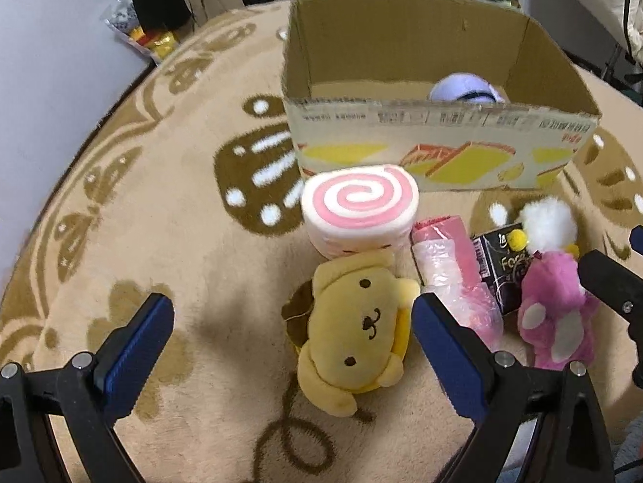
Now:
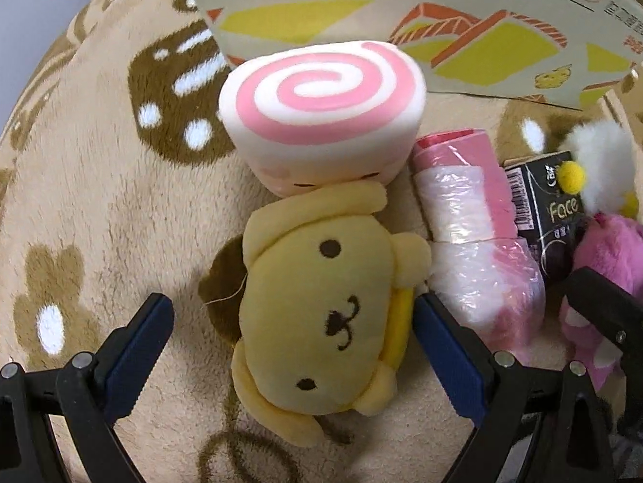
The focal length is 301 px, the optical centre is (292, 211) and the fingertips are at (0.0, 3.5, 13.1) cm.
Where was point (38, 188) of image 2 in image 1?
[126, 236]
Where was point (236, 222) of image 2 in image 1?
[298, 273]
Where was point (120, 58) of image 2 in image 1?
[203, 145]
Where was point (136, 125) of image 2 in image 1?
[224, 202]
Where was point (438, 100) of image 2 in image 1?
[433, 195]
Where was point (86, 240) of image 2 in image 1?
[178, 280]
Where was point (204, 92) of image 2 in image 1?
[274, 185]
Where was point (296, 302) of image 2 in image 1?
[345, 312]
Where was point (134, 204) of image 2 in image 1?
[222, 258]
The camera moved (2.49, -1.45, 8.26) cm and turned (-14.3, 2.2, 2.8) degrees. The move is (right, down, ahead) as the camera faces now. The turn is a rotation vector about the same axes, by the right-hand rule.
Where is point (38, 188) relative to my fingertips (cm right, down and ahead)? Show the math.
In image 1: (126, 236)
Lens distortion: too large to triangulate
Depth by eye ~ 16.9 cm
Right of the camera ~ -19.7 cm
Down from the camera ~ -1.7 cm
Offset = (right, down, depth) - fingertips = (-19.7, -1.7, 16.9) - (0.0, 3.5, 13.1) = (-19.7, -5.2, 3.8) cm
Would closing now pinch that exact spot? no
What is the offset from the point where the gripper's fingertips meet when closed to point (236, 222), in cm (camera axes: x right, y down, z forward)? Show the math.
In image 1: (298, 273)
Lens distortion: small
Corrected for the turn = (298, 273) rotated by (14.3, -2.2, -2.8) degrees = (288, 197)
Shift in x = 288 - 236 = 52 px
Pixels from centre = 288 - 292 = -4 px
Depth = (focal length * move right - pixels from centre * move ahead) / shift = (301 * 2.49 - (-4) * 8.26) / 52 = (749.49 - (-33.04)) / 52 = 782.53 / 52 = 15.0 cm
Right of the camera = (x - centre x) * depth / focal length = (236 - 292) * 15.0 / 301 = -2.8 cm
Down from the camera = (y - centre y) * depth / focal length = (222 - 211) * 15.0 / 301 = 0.5 cm
Offset = (right, down, depth) - fingertips = (-2.8, 0.5, 15.0) - (0.0, 3.5, 13.1) = (-2.8, -3.0, 1.9) cm
Would closing now pinch that exact spot? no
